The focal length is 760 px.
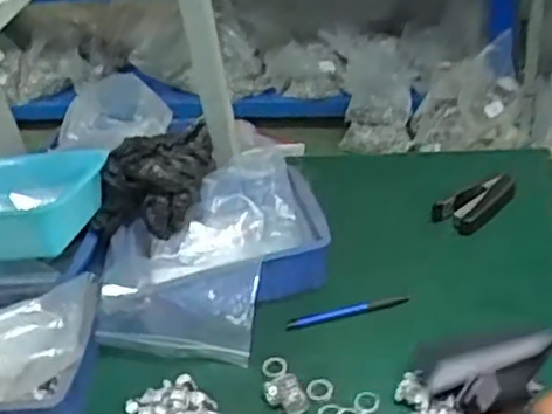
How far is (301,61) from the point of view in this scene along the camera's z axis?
2.83 m

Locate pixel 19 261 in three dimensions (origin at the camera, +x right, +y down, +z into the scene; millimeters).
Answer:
(-302, 64, 898)

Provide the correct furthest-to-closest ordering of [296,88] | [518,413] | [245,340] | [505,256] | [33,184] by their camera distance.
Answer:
[296,88] → [33,184] → [505,256] → [245,340] → [518,413]

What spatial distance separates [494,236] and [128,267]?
44.6 cm

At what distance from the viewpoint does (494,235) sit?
3.066ft

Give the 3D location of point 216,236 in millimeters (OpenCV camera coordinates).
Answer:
(-76, 38, 974)

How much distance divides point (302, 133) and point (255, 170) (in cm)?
177.3

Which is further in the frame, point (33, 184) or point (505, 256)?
point (33, 184)

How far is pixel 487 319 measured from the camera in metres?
0.87

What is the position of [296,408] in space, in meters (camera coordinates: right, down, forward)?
(0.020, 0.201, 0.757)

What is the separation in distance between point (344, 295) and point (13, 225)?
0.40 m

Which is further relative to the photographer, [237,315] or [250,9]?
[250,9]

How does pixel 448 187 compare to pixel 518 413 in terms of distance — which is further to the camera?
pixel 448 187

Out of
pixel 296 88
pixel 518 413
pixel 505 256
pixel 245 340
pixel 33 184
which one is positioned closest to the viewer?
pixel 518 413

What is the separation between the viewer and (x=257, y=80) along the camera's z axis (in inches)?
112.94

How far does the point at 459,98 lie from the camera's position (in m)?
2.27

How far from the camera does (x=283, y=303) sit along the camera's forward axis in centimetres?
88.3

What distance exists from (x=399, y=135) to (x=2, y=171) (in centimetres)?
171.7

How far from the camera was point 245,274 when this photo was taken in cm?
83.7

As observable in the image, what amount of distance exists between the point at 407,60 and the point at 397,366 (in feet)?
5.80

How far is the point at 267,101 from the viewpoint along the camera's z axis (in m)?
2.80

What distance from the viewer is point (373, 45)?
2651 mm

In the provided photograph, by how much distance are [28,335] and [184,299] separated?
0.539ft
